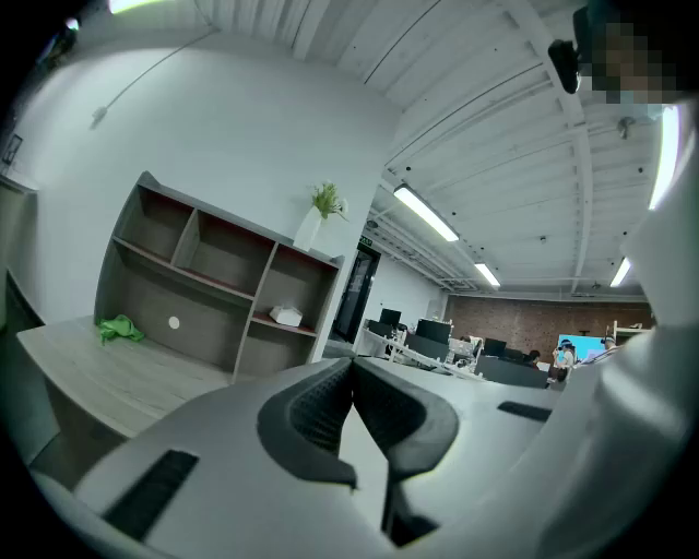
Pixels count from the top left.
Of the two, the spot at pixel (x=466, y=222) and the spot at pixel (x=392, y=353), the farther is the spot at pixel (x=392, y=353).
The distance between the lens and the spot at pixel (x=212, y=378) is 1.4 feet.
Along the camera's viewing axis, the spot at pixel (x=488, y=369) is 4.4 feet out.
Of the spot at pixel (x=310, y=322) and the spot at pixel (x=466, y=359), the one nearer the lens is the spot at pixel (x=310, y=322).
